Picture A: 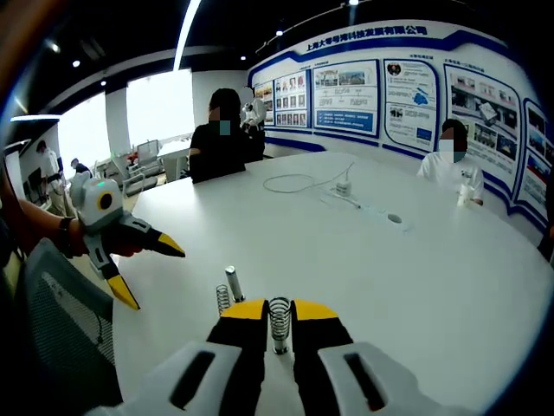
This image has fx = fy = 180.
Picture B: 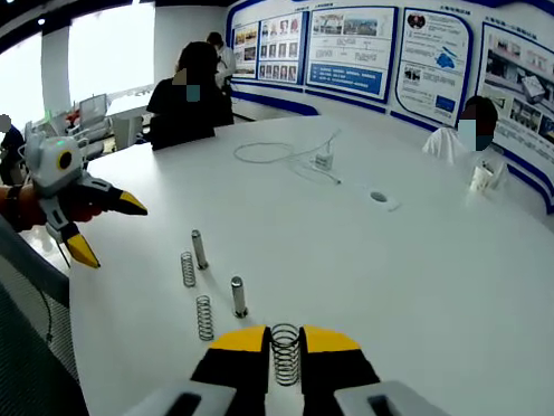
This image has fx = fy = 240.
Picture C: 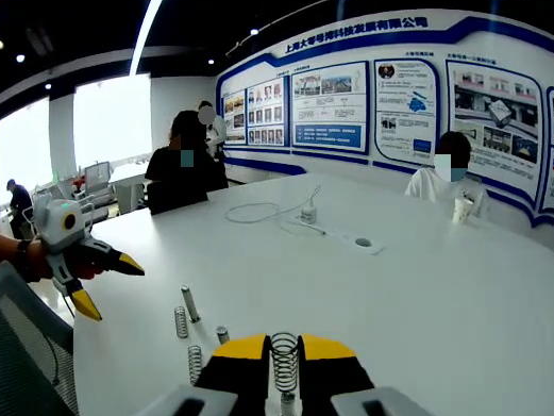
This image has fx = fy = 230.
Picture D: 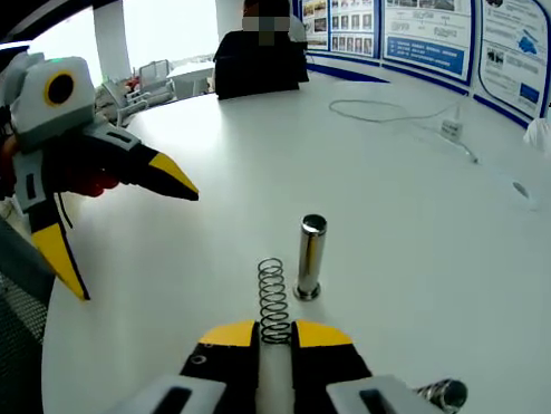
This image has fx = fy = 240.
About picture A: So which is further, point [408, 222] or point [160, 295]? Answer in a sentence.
Point [408, 222] is the farther one.
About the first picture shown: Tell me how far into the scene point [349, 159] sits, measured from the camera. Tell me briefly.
91.9 cm or so.
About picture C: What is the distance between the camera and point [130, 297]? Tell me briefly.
Looks like 30.3 cm.
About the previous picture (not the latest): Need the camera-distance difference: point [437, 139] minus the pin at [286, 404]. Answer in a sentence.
My estimate is 145.3 cm.
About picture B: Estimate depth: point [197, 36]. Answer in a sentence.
That's 353.8 cm.
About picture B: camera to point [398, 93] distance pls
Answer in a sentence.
The camera is 184.5 cm from point [398, 93].
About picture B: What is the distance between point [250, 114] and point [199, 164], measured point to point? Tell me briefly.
Just about 382.3 cm.
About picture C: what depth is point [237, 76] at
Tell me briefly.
Roughly 374.6 cm.
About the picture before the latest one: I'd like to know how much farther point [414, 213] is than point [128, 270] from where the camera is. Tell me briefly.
Something like 39.3 cm.
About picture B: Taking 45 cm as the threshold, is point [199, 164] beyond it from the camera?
yep
